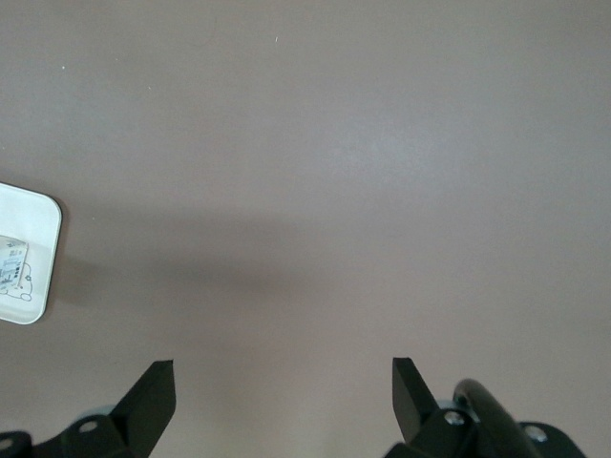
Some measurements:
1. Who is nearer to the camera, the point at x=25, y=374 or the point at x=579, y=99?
the point at x=579, y=99
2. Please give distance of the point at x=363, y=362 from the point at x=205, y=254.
12.2 in
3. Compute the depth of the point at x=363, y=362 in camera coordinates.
23.7 in
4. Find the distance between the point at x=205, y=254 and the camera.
23.1 in
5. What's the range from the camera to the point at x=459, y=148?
21.7 in
